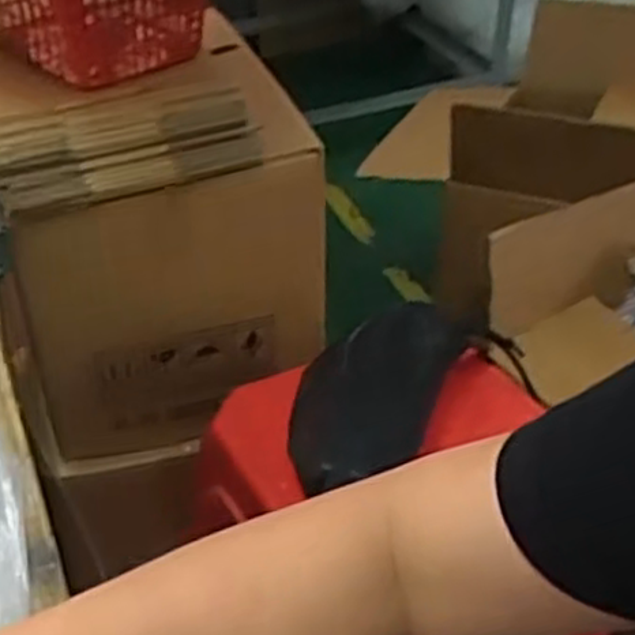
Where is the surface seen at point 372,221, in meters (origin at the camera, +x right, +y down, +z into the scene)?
(0.103, -0.188, 1.984)

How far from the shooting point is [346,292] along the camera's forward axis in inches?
80.81

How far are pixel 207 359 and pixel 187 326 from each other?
5.2 centimetres

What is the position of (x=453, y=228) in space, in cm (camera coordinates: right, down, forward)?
(21.7, -14.3, 166.6)

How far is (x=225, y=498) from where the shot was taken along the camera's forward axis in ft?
2.942

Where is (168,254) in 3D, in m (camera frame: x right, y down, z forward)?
(-0.150, -0.063, 0.948)

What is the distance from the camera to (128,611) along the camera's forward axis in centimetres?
37.6

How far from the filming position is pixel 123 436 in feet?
3.470

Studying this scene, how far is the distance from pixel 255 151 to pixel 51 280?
232 millimetres

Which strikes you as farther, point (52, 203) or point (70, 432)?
point (70, 432)

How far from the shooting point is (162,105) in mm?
884

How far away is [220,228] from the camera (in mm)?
959

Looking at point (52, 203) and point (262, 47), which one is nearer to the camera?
point (52, 203)

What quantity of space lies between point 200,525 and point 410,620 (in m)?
0.541

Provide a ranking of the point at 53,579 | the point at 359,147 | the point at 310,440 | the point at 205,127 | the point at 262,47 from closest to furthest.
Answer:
the point at 53,579
the point at 310,440
the point at 205,127
the point at 359,147
the point at 262,47

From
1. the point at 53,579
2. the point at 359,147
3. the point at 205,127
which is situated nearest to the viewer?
the point at 53,579

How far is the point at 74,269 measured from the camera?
36.10 inches

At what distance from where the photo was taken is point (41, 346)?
95.5 cm

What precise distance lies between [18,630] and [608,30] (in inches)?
68.61

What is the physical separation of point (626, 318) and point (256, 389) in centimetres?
62.4

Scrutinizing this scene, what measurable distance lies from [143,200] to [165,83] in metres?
0.111

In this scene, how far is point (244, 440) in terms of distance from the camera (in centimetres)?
87.5

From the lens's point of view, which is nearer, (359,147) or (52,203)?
(52,203)
